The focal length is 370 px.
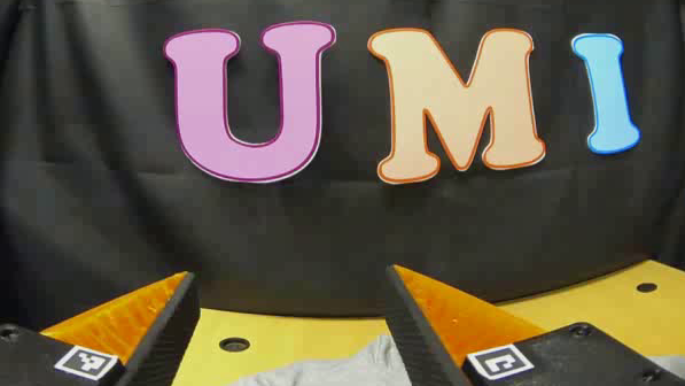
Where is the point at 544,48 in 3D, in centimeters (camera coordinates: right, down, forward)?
(42.3, -29.7, 61.2)

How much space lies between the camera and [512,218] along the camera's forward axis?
0.66m

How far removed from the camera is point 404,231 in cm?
68.7

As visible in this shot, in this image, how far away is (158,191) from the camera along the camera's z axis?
2.065 feet

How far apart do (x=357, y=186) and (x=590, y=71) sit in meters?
0.56

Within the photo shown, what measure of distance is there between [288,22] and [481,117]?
40.5cm

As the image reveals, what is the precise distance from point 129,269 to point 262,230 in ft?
1.00

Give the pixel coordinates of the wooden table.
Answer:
(591, 308)

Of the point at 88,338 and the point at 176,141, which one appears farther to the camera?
the point at 176,141

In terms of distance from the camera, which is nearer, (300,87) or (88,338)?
(88,338)

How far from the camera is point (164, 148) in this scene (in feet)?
2.02

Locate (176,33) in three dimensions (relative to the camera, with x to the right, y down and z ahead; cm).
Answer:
(-31.0, -32.7, 57.1)

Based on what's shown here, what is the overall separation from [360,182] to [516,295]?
432mm

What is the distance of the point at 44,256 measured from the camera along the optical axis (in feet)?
1.91

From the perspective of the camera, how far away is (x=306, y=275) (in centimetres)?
69.1

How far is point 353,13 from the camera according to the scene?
590 mm

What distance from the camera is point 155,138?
60.9 centimetres
